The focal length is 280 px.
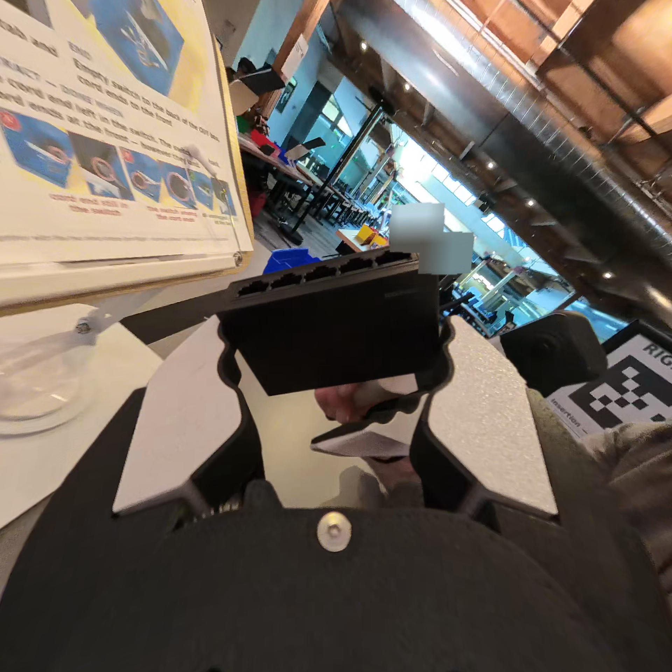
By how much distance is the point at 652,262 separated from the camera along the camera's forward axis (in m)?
3.635

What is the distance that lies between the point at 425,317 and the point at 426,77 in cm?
476.8

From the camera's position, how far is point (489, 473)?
62 mm

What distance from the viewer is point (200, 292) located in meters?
0.490

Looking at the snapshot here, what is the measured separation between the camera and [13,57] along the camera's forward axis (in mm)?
127

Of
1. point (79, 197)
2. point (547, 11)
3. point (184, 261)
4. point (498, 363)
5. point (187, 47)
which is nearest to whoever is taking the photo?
point (498, 363)

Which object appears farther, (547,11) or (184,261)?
(547,11)

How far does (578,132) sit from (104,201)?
433.2 cm

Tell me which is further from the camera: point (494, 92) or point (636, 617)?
point (494, 92)

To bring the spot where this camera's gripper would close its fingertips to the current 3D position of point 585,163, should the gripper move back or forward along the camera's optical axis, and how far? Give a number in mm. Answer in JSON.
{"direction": "forward", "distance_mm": 2857}

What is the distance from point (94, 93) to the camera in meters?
0.160

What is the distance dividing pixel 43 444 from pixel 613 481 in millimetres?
580

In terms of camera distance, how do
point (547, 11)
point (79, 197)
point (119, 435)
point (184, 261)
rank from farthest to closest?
point (547, 11), point (184, 261), point (79, 197), point (119, 435)

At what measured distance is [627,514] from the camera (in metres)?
0.308

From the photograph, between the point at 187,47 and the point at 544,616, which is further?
the point at 187,47

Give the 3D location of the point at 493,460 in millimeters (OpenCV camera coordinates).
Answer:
(36, 28, 64)

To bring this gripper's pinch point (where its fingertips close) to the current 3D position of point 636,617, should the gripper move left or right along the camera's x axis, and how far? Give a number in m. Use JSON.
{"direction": "right", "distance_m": 0.046}

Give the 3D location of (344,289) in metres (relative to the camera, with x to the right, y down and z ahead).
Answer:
(0.003, -0.016, 0.098)

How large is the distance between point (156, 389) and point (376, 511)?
0.070 metres

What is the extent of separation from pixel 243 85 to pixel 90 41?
2.572 metres

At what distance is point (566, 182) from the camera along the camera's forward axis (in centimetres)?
350.0

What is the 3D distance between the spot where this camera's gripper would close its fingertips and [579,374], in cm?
14.5

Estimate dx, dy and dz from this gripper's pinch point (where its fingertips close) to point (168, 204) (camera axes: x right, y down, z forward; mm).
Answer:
(-122, -84, 61)

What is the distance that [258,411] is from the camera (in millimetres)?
384

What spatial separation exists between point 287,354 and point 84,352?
28.7 cm

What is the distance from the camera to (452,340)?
0.104 metres

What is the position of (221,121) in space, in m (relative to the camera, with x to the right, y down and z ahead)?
(-0.109, -0.204, 0.268)
